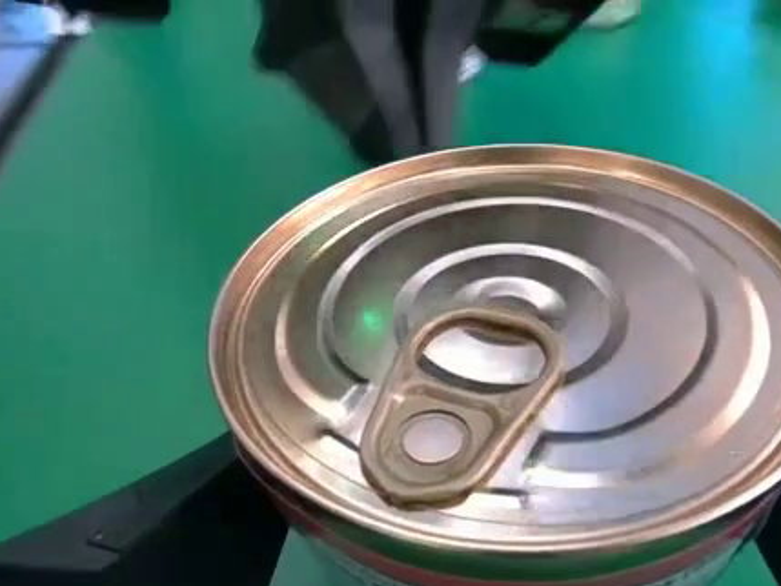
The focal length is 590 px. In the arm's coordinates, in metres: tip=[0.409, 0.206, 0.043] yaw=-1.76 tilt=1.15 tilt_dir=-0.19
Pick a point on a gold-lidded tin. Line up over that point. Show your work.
Gold-lidded tin: at (528, 366)
Where the gripper would land: (517, 429)
Gap right in the image ≈ -0.001 m
Gap up in the image ≈ -0.009 m (measured parallel to the ground, though from here the point appears above the landing spot)
Image right, in the arm's axes = (cos(yaw), sin(yaw)) = (cos(-1.76), sin(-1.76)) = (-0.188, -0.982)
Image up, in the arm's axes = (-sin(yaw), cos(yaw)) = (0.982, -0.188)
Move = gap right * image right + gap up * image up = -0.001 * (-0.188, -0.982) + (-0.009) * (0.982, -0.188) = (-0.009, 0.003) m
Target = tip + move = (0.409, 0.206) + (-0.009, 0.003) = (0.400, 0.209) m
Distance to move = sqrt((-0.009)^2 + 0.003^2) = 0.009 m
Lined up before moving (within 0.02 m)? 0.009 < 0.02, so yes
